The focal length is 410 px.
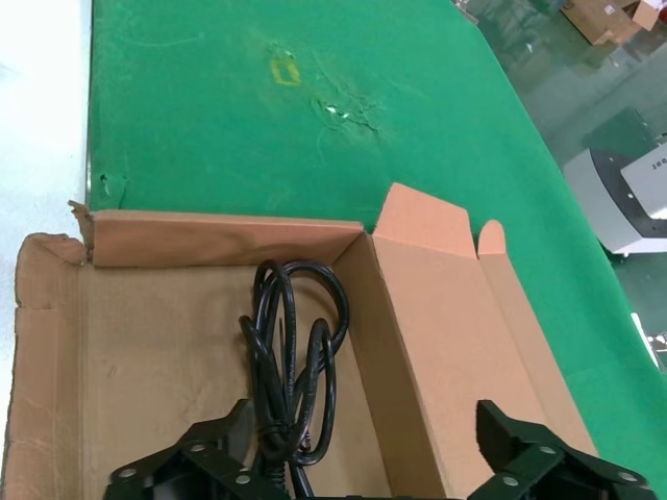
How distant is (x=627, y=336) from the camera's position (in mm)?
479

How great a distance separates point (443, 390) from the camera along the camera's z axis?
0.937 ft

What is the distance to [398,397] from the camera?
272 mm

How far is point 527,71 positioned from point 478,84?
2.934m

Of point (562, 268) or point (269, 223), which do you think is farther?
point (562, 268)

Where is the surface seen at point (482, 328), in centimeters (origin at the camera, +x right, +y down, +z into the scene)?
(13.5, 7.0, 37.6)

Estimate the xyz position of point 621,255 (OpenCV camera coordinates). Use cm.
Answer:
(158.9, 1.8, 224.6)

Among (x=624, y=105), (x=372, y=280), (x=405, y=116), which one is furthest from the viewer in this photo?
(x=624, y=105)

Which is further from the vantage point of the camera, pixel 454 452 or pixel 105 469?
pixel 454 452

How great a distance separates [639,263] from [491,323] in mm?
2500

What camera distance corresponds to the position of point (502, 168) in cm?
53.9

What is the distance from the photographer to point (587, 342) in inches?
17.65

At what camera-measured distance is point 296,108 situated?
1.342 ft

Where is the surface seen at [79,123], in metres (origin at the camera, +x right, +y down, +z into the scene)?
(-0.191, -0.096, 0.301)

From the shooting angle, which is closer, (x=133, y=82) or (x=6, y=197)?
(x=6, y=197)

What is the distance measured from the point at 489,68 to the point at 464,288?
456 millimetres

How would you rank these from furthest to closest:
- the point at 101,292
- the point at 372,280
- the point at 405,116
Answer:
the point at 405,116
the point at 372,280
the point at 101,292

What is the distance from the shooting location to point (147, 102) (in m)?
0.331

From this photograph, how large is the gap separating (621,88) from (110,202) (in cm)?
467.4

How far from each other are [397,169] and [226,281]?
235 millimetres

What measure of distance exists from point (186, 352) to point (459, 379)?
0.199 m

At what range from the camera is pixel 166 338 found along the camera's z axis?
0.823ft

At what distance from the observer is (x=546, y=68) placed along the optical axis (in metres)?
3.200
